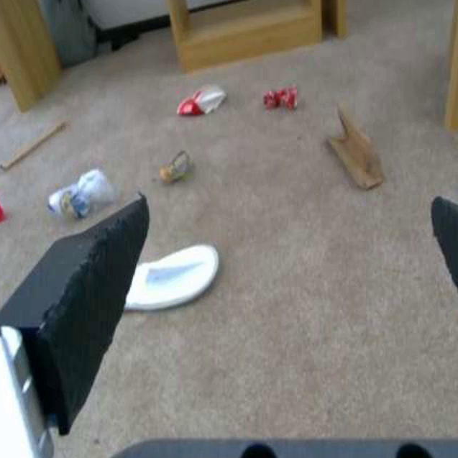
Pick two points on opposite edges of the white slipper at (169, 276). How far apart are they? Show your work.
Physical size: about 8.9 cm
Opposite edges: (163, 258), (179, 304)
Size in the image = sqrt((179 - 163)^2 + (304 - 258)^2) = 49 px
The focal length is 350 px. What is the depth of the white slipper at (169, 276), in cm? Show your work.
Depth = focal length * physical size / size in the image = 350 * 8.9 / 49 = 63.6 cm
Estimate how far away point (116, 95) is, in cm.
139.5
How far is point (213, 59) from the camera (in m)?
1.40
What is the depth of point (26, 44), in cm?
148.3
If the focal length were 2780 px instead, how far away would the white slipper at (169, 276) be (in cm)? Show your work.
Depth = focal length * physical size / size in the image = 2780 * 8.9 / 49 = 504.9 cm
